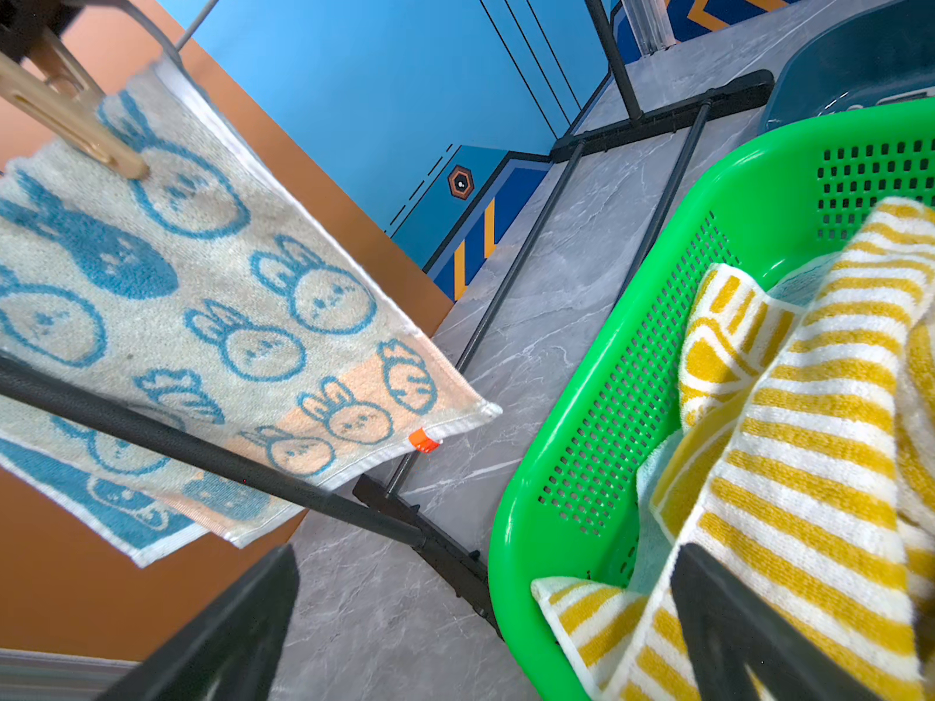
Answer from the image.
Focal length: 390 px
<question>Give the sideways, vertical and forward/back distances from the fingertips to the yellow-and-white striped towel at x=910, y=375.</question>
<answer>Right 17.3 centimeters, up 0.4 centimeters and forward 7.6 centimeters</answer>
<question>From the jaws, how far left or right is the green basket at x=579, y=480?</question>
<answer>Right 6.4 centimeters</answer>
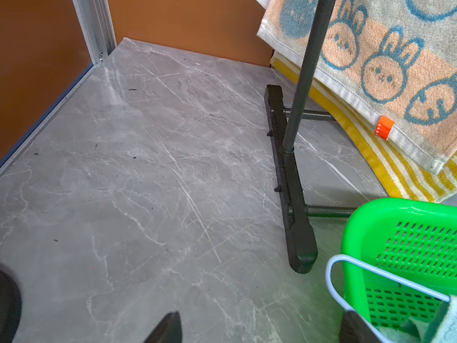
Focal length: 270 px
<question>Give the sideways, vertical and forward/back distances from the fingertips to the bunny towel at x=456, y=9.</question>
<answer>Right 15.7 centimeters, up 9.8 centimeters and forward 19.1 centimeters</answer>
